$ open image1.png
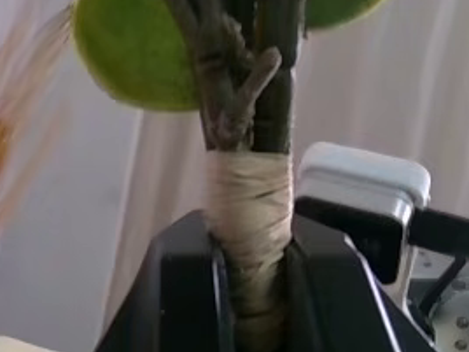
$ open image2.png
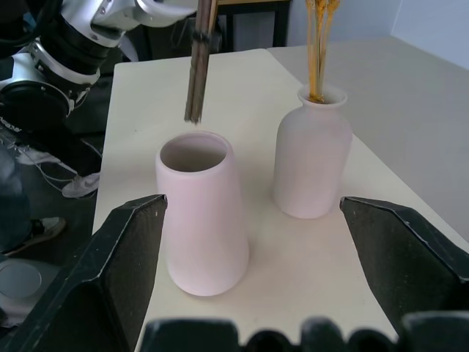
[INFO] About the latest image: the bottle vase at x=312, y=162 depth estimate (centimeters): 28
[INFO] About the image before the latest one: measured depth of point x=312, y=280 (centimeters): 8
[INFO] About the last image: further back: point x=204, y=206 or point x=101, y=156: point x=101, y=156
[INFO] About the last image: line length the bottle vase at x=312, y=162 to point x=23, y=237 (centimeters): 119
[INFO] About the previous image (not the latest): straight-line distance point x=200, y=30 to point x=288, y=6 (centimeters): 1
